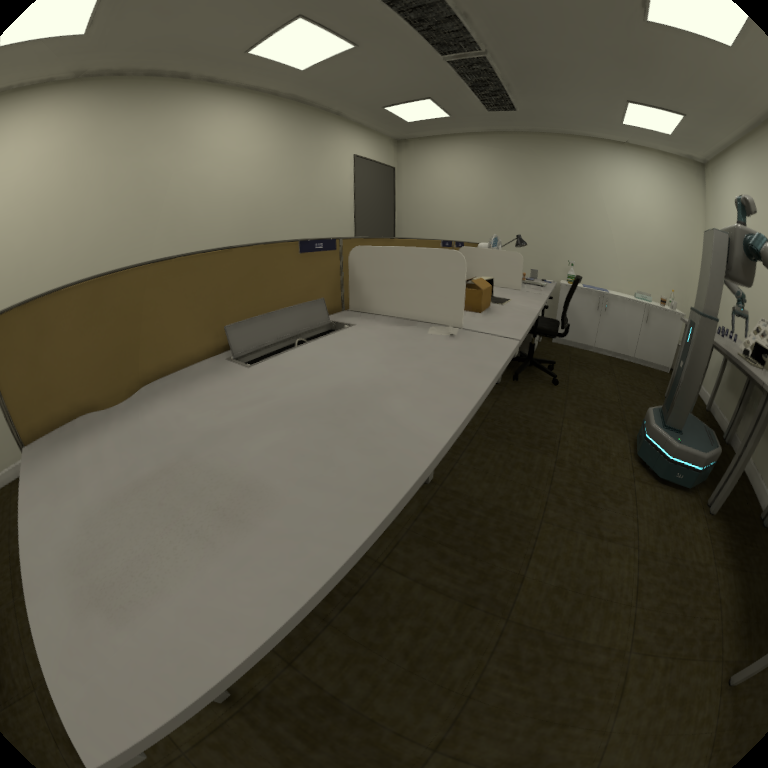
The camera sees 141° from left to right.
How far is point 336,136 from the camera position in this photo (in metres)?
2.824

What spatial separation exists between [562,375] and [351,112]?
3.661 metres

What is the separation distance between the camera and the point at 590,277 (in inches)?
123.83

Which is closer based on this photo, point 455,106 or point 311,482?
point 311,482

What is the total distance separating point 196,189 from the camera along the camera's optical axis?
1.854 m

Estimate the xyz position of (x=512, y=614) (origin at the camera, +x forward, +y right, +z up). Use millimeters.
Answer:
(785, 431, -772)

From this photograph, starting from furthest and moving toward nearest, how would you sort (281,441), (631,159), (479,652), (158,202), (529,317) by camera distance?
(631,159) → (158,202) → (529,317) → (479,652) → (281,441)

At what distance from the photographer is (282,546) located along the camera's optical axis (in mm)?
298

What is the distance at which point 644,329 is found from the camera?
103.31 inches

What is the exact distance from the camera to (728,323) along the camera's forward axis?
5.270 ft

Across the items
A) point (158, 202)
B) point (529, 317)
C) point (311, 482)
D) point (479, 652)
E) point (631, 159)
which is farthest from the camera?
point (631, 159)

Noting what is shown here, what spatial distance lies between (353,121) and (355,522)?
170.30 inches

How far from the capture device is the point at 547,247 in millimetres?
3318

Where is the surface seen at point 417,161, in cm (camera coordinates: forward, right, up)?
(372.8, 48.7, 323.5)

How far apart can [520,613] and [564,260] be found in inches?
151.39

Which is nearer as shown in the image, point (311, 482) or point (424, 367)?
point (311, 482)

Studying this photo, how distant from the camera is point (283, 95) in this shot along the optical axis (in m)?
2.028

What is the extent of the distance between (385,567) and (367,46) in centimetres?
319.2

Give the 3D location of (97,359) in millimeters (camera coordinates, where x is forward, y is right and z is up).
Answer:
(539, -705, 60)

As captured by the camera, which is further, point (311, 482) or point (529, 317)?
point (529, 317)

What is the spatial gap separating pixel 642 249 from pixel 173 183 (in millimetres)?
4828

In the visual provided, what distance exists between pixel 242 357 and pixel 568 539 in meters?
1.400

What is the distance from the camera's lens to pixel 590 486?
4.231 feet
